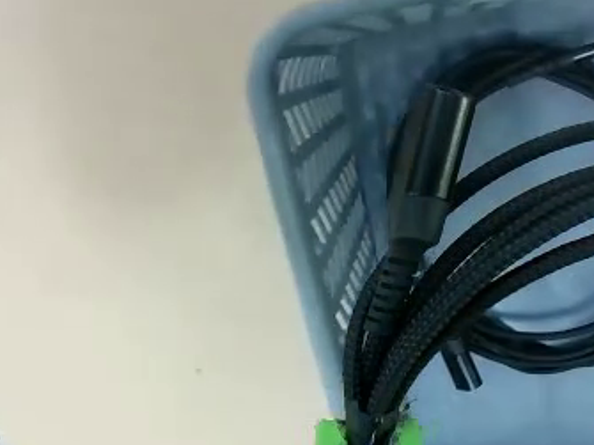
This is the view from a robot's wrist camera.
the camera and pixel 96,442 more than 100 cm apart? no
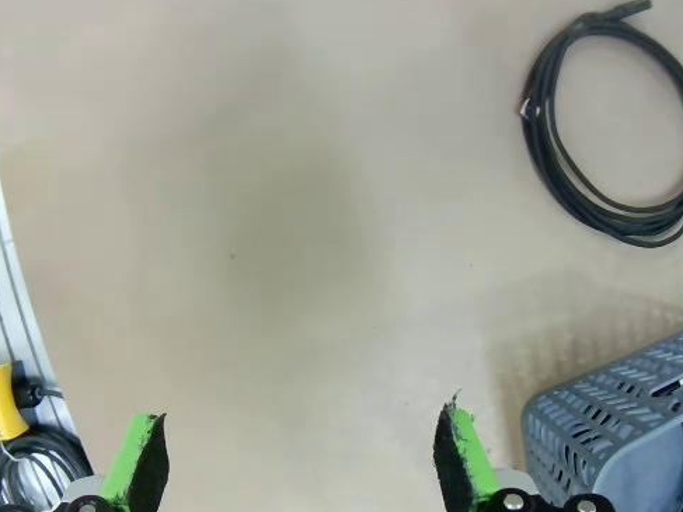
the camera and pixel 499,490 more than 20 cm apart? no
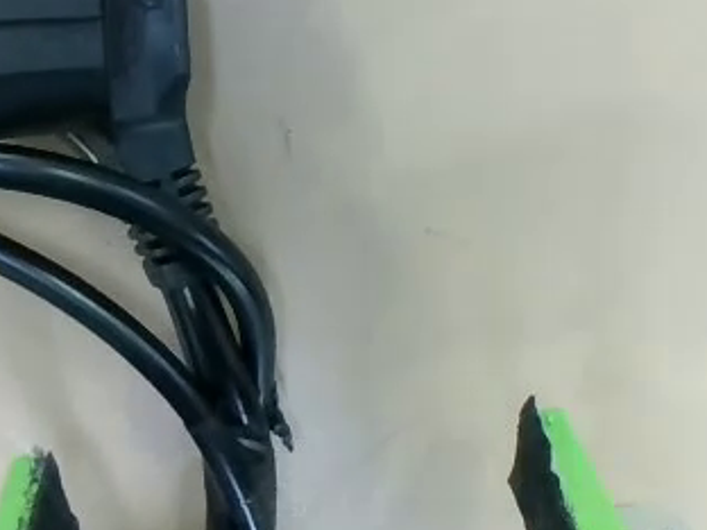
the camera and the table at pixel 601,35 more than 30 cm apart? no
